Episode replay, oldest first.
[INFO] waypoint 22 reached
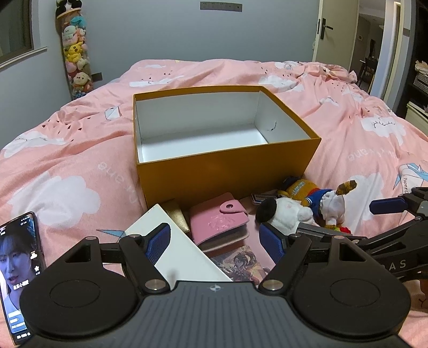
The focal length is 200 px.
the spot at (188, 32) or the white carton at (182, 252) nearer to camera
the white carton at (182, 252)

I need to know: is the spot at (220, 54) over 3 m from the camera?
nope

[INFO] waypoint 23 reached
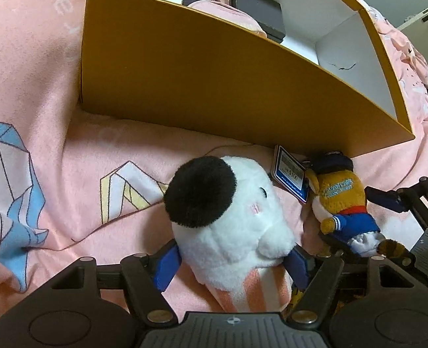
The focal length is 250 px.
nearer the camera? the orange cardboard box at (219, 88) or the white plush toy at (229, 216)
the white plush toy

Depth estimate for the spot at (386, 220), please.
0.23 m

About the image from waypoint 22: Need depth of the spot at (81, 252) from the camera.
0.07 m

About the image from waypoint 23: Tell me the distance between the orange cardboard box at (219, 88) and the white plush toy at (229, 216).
0.08 m

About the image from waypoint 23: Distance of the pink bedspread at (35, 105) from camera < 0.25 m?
yep

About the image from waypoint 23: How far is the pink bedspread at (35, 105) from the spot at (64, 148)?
0.04 m

